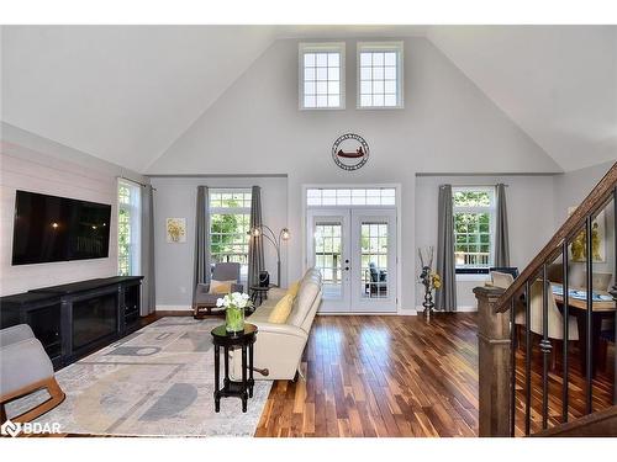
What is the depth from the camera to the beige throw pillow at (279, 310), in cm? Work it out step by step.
Opposite edges: (290, 293), (275, 324)
Real span parallel to the image plane: about 35.7 cm
Span in the image = sqrt((290 - 275)^2 + (324 - 293)^2) = 34 px
Focal length: about 320 px
Distance from the camera = focal length * real span / span in the image = 320 * 35.7 / 34 = 336.0 cm
